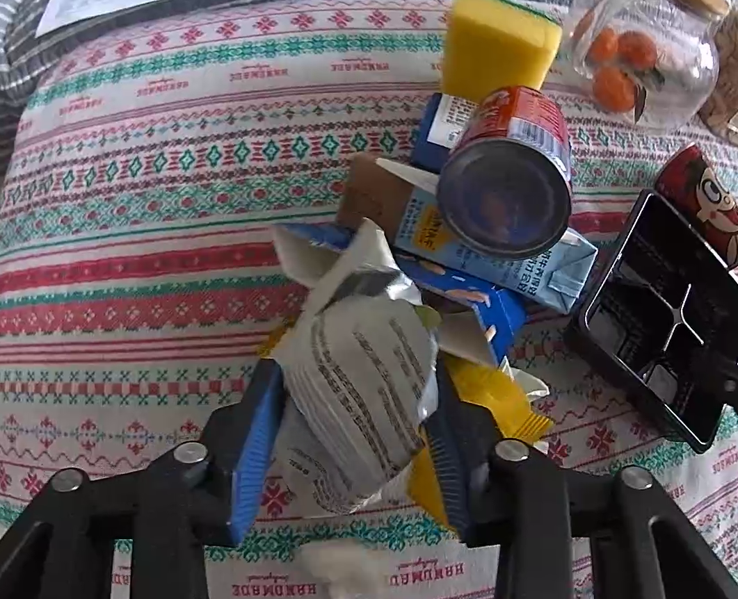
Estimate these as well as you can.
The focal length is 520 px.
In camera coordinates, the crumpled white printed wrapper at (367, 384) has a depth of 4 in.
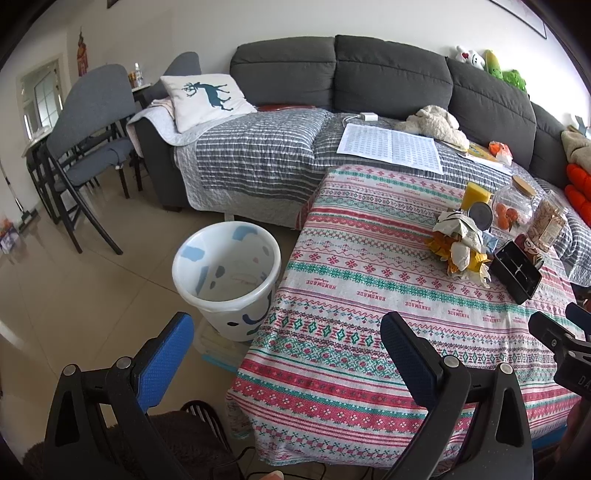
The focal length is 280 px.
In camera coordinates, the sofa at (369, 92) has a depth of 31 in.
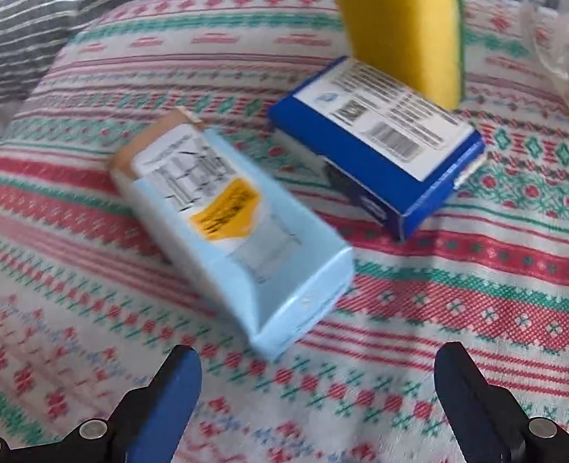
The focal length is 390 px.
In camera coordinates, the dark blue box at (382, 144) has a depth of 6 in.
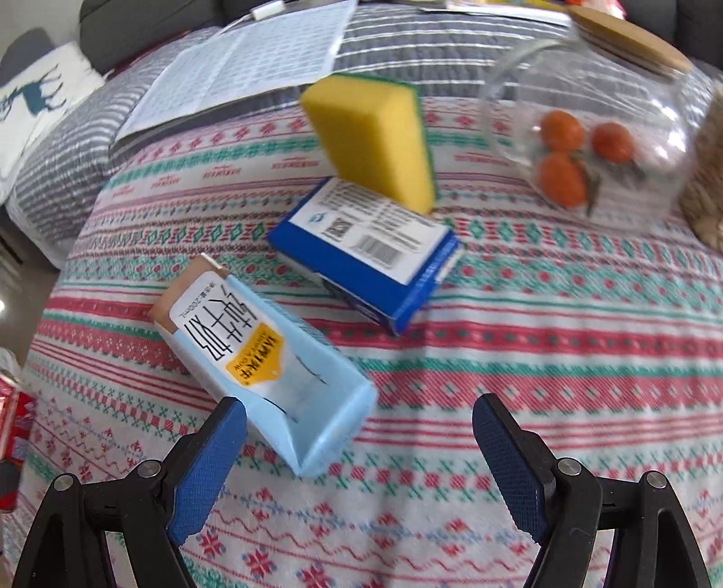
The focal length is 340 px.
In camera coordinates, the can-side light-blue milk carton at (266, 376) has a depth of 5 in.
